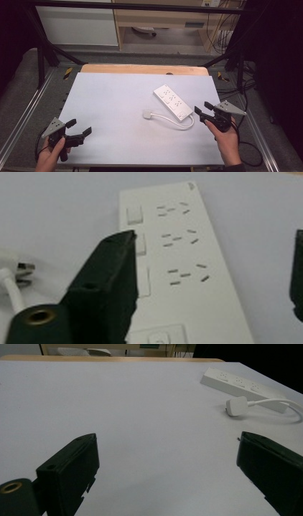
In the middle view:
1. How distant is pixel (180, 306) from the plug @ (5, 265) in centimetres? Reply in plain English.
My estimate is 14.7 cm.
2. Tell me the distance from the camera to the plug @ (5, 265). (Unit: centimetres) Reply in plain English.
I'd estimate 28.0 cm.
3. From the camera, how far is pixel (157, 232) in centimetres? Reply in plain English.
That's 29.9 cm.
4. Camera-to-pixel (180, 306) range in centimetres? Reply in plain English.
It's about 23.8 cm away.
